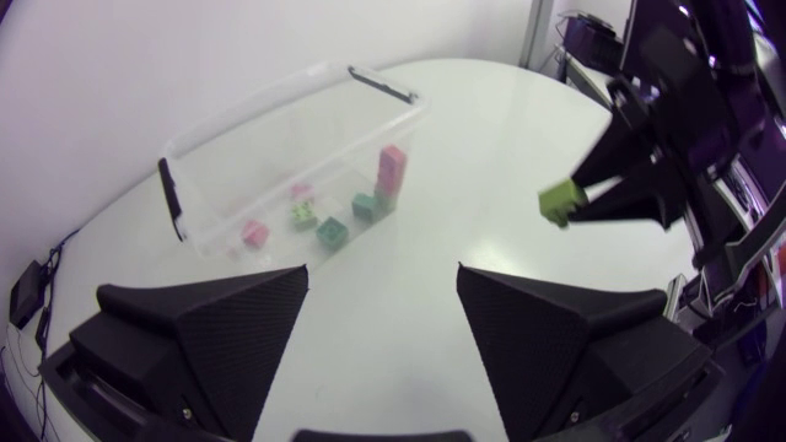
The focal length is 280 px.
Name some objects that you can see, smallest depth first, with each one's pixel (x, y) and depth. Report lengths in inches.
1. pink block: [254, 233]; 8.4 in
2. pink block: [392, 160]; 12.4 in
3. clear plastic container: [291, 173]; 16.2 in

